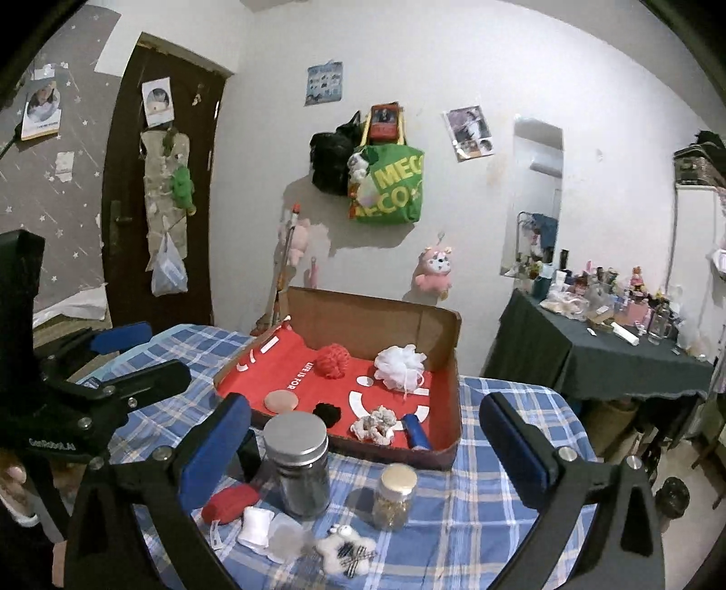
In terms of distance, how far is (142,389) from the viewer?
3.87 inches

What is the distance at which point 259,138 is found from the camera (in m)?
1.305

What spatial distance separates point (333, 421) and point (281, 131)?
1.543 metres

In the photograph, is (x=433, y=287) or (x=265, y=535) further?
(x=433, y=287)

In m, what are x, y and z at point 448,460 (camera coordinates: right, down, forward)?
(0.107, 0.186, 0.309)

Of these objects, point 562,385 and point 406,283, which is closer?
point 562,385

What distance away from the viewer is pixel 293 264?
1.405 meters

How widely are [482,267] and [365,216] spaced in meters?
0.637

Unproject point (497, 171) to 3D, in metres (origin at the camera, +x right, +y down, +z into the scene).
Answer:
(0.657, -0.709, 1.128)

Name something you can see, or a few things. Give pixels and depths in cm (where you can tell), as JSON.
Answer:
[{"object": "cream scrunchie", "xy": [376, 424], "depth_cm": 36.9}, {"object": "red knitted ball", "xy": [332, 360], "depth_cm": 48.6}, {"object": "black scrunchie", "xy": [327, 412], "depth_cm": 38.1}, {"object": "red-lined cardboard box", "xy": [447, 363]}, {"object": "blue roll", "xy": [417, 430], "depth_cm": 37.5}, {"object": "blue plaid tablecloth", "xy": [490, 494], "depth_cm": 27.9}]

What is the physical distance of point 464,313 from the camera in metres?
1.405

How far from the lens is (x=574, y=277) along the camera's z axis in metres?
1.067

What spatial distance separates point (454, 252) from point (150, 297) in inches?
63.88

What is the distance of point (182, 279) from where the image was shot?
1216mm

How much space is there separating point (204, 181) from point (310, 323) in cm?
146.8

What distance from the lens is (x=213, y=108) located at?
47.75 inches

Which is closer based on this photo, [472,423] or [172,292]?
[472,423]

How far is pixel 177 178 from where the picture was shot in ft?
3.623
